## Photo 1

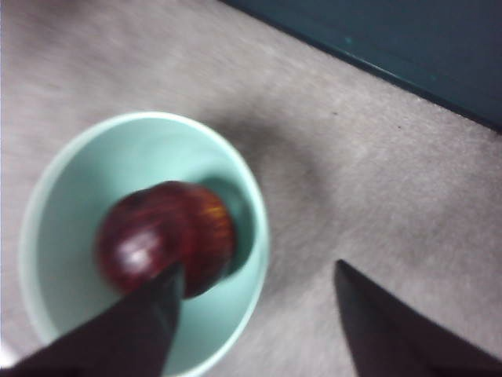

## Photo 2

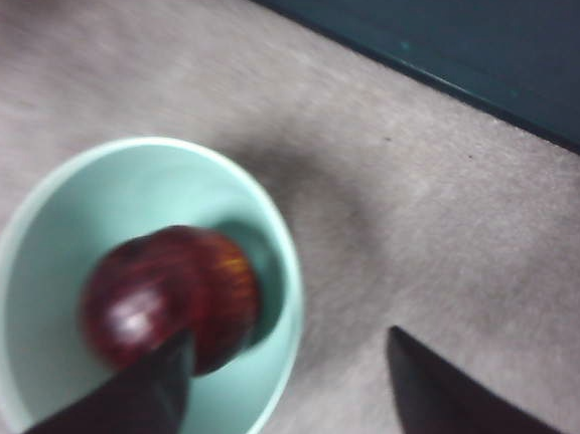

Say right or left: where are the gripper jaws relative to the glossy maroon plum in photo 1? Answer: right
